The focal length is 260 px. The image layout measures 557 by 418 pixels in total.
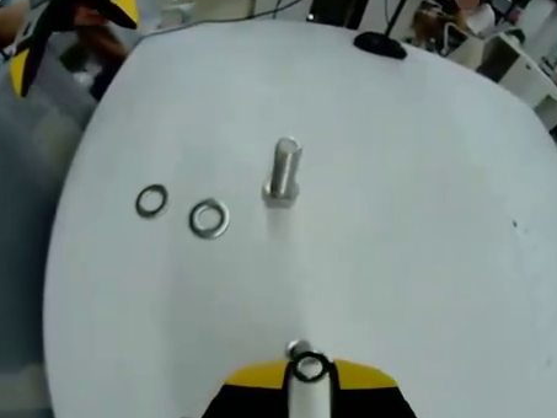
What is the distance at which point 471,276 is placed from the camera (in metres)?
0.22

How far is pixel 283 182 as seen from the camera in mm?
212

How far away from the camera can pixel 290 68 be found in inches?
13.71

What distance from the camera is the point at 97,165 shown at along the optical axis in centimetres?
24.1

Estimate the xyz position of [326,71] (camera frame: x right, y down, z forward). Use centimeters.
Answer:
(6.7, -21.1, 35.4)

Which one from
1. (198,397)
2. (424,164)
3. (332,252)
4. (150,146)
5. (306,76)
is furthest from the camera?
(306,76)

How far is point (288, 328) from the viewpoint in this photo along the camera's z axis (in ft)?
0.60

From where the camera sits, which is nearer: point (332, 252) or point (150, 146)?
point (332, 252)

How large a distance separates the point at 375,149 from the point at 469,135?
216 millimetres

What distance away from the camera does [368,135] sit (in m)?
0.29

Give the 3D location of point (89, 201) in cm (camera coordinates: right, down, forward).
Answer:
(-19.8, -1.7, 22.0)

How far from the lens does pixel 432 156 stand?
0.29 metres

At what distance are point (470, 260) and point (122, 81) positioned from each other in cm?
53.0

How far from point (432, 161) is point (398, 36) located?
2234 millimetres

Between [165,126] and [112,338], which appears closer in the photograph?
[112,338]

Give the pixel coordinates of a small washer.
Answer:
(309, 369)

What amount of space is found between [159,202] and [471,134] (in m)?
0.46

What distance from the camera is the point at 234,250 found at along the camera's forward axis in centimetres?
21.0
